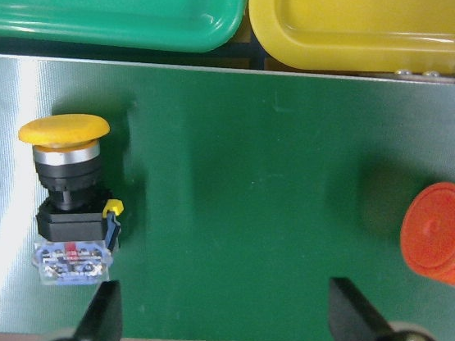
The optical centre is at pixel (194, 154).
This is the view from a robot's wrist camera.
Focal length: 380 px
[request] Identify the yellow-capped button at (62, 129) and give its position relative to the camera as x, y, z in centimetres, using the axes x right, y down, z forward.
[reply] (-5.5, -1.0, 15.9)
